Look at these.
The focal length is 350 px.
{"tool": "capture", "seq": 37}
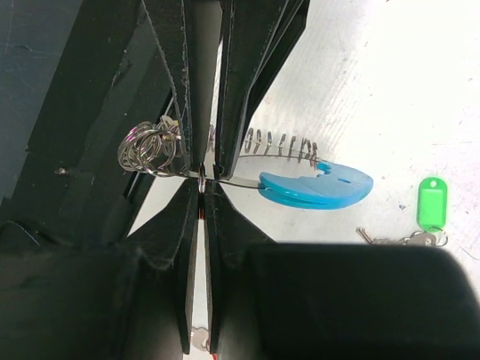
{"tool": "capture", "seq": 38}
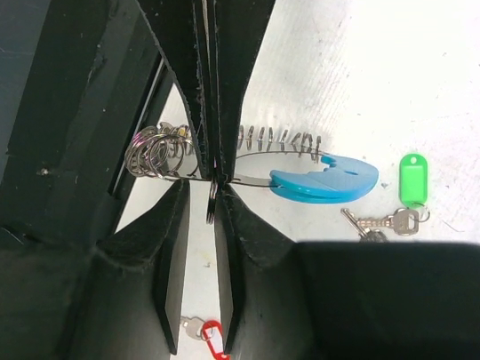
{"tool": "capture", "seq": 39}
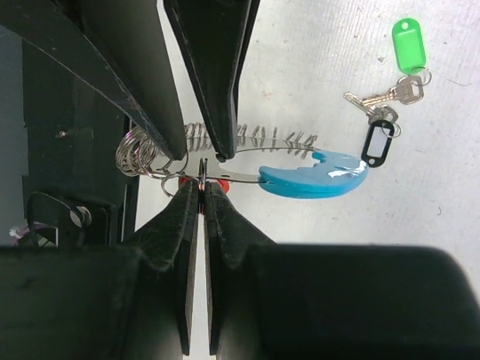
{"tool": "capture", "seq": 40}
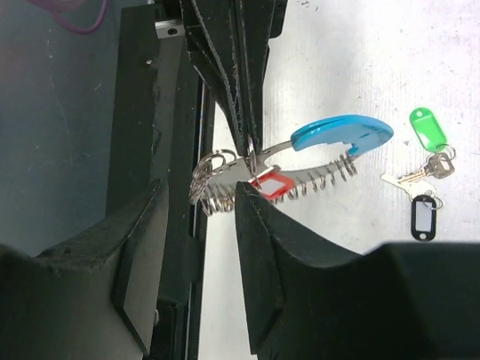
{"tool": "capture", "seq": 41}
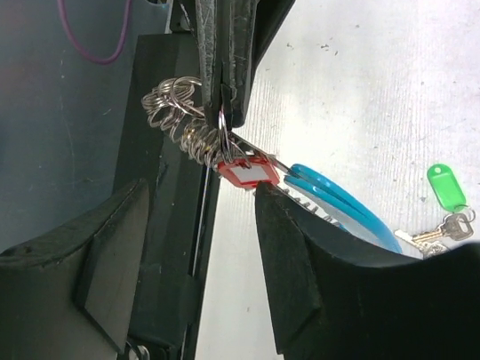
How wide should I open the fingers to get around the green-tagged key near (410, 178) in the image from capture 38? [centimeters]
About 2.4 cm, judging by the image.
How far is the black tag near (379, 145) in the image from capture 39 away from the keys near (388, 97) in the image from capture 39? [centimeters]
Best guess: 4.7 cm.
